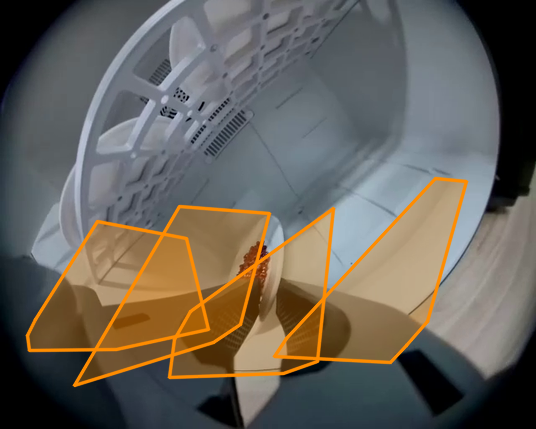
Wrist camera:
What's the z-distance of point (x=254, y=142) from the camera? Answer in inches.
From the viewpoint of this photo, point (x=254, y=142) is 6.8 inches away.

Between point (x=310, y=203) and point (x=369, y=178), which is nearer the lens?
The nearer to the camera, of point (x=369, y=178) and point (x=310, y=203), is point (x=369, y=178).

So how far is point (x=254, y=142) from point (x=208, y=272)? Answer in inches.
The distance from point (x=254, y=142) to point (x=208, y=272) is 8.8 inches.

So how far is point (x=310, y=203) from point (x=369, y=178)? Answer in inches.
In the real scene, point (x=310, y=203) and point (x=369, y=178) are separated by 3.4 inches, point to point.

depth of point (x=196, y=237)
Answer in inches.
Judging by eye, point (x=196, y=237) is 8.8 inches from the camera.

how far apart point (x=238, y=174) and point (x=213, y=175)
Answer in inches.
A string stretched from point (x=238, y=174) to point (x=213, y=175) would measure 1.6 inches.

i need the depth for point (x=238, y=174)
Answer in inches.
Point (x=238, y=174) sits 7.5 inches from the camera.

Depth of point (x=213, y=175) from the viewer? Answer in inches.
The range from the camera to point (x=213, y=175) is 7.4 inches.

